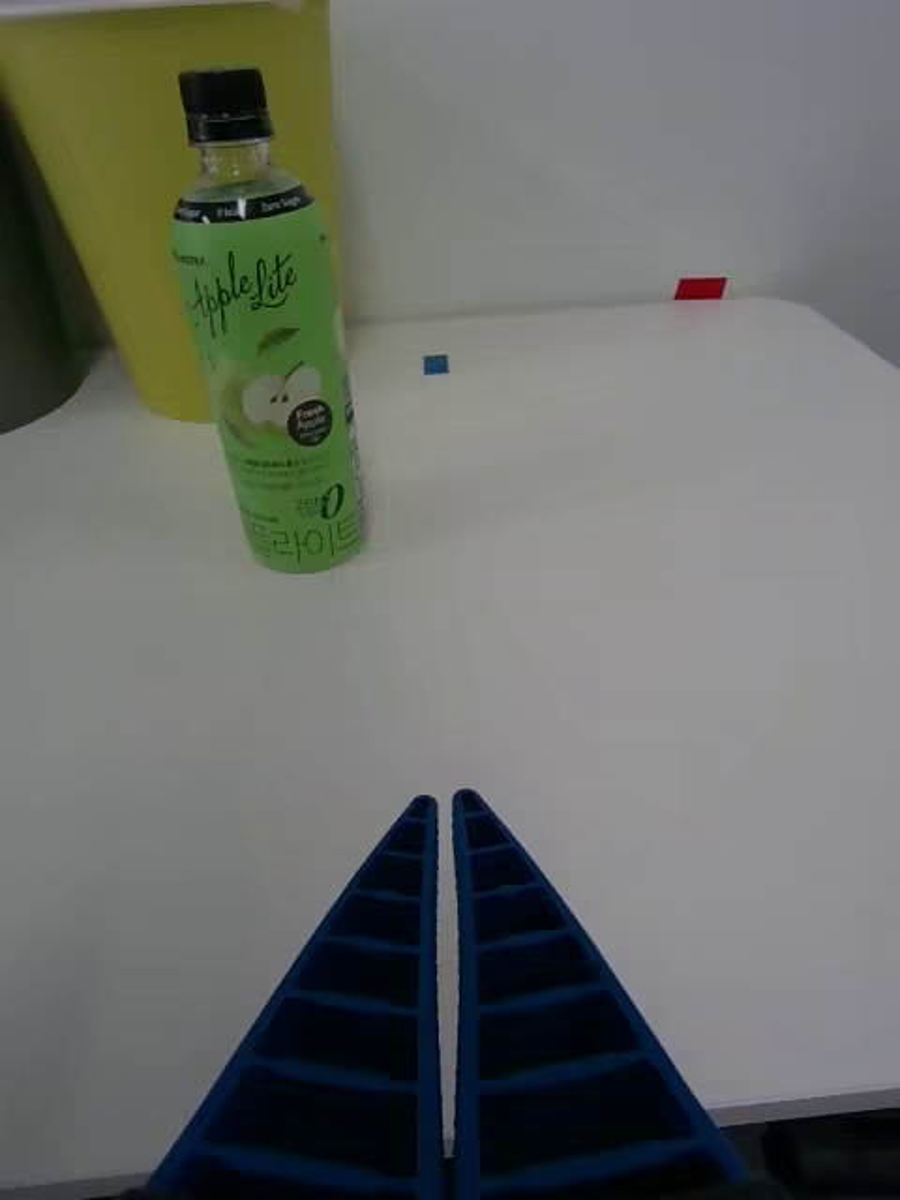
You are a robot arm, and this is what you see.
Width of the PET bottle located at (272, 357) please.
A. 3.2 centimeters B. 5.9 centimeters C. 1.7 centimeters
B
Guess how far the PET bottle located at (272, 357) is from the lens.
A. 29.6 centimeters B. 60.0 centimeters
A
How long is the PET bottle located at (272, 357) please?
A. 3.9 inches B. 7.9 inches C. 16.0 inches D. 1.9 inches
B
